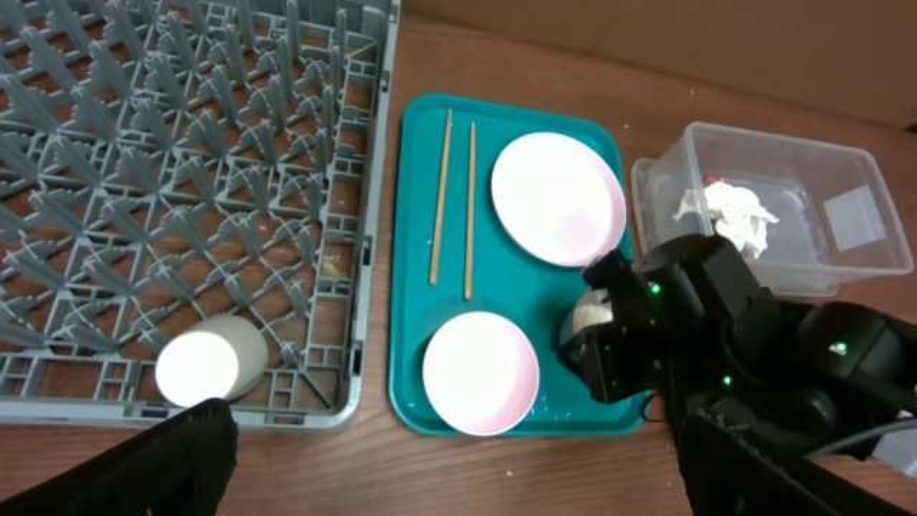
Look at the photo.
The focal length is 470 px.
(1) how wide the pink bowl at [479, 359] is (inches)?
Solution: about 4.7 inches
(2) How far away does the pink bowl at [479, 359] sit from the point where this was shot (inches)?
Solution: about 19.0 inches
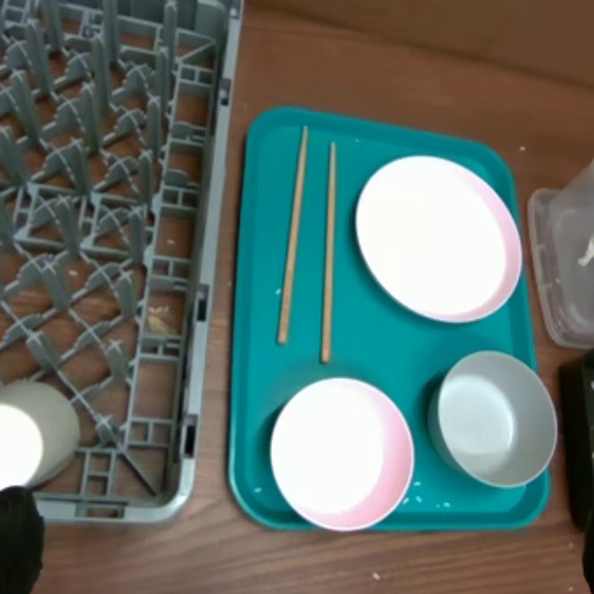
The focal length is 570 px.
(3) How far away does the pink bowl at [342, 447] sit from the point where this was shot (inches)?
Solution: about 18.8 inches
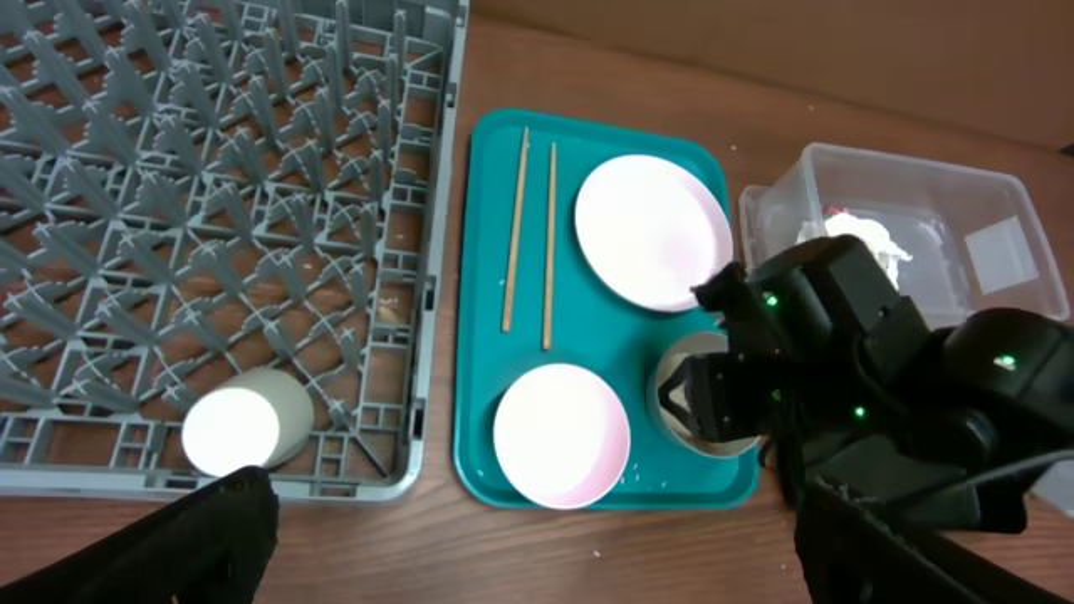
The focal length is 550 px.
(4) How far away does the pink bowl at [561, 430] sit from the point where this was shot (inches)?
Solution: about 19.0 inches
